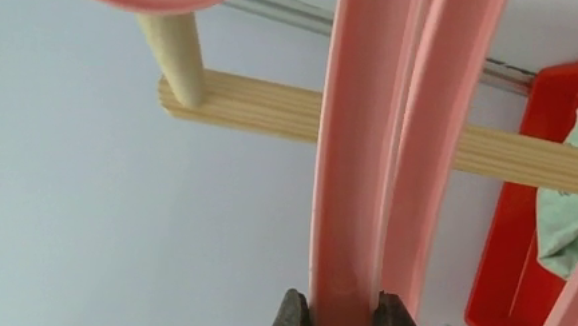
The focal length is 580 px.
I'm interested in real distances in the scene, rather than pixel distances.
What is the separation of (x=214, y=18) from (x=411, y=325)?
0.850 meters

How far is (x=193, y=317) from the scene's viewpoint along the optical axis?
0.910 metres

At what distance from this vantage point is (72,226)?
2.938 ft

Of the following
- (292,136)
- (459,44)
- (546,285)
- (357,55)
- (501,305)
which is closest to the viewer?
(357,55)

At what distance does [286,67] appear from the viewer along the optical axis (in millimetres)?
921

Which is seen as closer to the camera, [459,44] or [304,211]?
[459,44]

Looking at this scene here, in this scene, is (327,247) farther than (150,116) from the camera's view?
No

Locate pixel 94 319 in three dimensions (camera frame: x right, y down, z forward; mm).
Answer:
(-290, 238, 899)

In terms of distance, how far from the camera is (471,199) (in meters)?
0.945

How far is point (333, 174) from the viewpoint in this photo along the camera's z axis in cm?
10.8

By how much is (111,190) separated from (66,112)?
126 millimetres

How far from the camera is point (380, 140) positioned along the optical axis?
106mm

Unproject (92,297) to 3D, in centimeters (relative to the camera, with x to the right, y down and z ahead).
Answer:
(-29.0, 20.3, 89.8)

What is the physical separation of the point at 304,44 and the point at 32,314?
57.2 centimetres

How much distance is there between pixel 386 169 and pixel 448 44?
0.038m

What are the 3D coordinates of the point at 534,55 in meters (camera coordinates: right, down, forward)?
(0.368, -0.162, 0.841)

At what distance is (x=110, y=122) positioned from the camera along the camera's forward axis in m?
0.897

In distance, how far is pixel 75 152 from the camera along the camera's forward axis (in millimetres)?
894

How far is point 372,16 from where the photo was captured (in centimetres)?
10.1

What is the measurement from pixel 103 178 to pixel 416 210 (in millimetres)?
814

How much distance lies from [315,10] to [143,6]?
0.738 m

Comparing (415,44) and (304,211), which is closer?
(415,44)

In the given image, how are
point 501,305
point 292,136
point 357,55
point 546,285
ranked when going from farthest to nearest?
point 501,305
point 546,285
point 292,136
point 357,55
